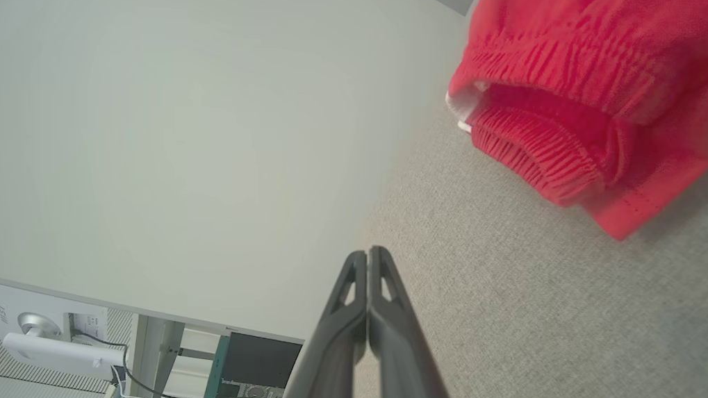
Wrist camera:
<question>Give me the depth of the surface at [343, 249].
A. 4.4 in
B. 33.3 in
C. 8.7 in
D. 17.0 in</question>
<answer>B</answer>
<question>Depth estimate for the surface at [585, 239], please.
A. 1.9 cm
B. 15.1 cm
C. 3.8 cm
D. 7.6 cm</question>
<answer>B</answer>
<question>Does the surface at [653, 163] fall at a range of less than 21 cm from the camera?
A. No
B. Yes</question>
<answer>B</answer>
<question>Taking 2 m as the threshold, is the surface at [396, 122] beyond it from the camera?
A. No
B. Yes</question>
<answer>A</answer>
